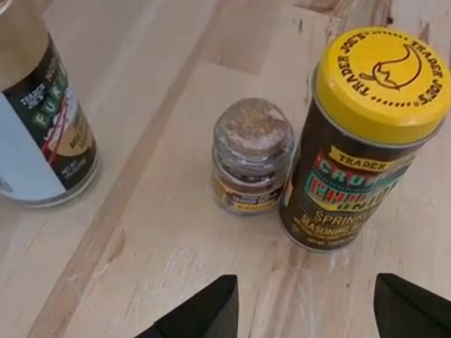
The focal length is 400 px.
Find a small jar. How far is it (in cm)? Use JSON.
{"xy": [253, 152], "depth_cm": 18.7}
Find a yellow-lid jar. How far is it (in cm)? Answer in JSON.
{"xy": [363, 136], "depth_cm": 14.0}
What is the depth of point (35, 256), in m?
0.21
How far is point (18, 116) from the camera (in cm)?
16.1
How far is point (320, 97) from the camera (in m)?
0.14
